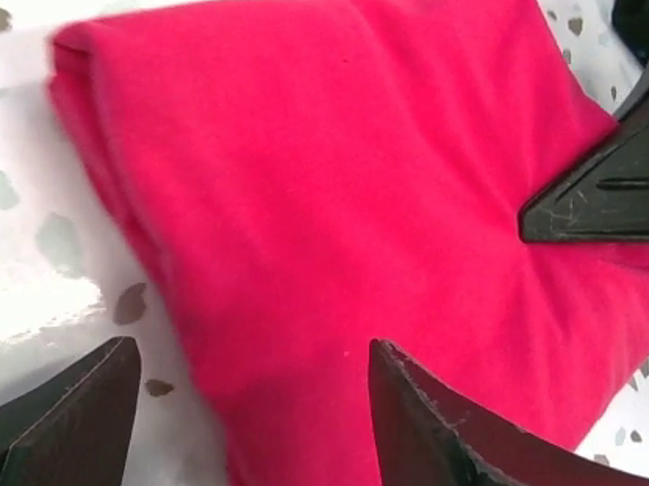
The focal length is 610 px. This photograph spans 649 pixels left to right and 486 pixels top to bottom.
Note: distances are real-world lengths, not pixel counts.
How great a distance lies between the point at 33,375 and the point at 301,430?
74mm

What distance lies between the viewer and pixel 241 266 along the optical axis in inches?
6.82

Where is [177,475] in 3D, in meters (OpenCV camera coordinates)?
(-0.043, 0.067, 0.172)

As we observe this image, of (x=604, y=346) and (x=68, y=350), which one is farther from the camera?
(x=604, y=346)

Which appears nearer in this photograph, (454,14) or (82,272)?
(82,272)

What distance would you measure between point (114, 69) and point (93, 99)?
0.035ft

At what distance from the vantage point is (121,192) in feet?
0.55

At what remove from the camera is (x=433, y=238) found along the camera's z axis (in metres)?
0.22

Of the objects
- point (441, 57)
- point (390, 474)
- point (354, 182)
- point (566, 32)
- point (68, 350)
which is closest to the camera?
point (390, 474)

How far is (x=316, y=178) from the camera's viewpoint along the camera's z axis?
196 mm

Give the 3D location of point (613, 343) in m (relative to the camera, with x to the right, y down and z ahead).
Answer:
(0.125, 0.043, 0.270)

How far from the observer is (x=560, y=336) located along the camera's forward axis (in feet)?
0.83

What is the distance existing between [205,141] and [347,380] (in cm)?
8.2

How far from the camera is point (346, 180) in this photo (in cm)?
20.4

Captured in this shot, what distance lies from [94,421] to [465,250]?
15.8cm

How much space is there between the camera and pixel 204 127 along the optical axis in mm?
174

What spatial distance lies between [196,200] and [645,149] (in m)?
0.18

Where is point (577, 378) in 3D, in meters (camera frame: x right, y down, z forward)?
(0.103, 0.056, 0.254)

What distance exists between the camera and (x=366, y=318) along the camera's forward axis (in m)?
0.20

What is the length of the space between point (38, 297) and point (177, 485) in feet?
0.22

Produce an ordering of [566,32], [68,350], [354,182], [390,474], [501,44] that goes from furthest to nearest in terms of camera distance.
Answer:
[566,32] > [501,44] > [354,182] > [68,350] > [390,474]

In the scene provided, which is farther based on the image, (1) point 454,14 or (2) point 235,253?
(1) point 454,14

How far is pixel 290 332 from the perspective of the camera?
0.18m
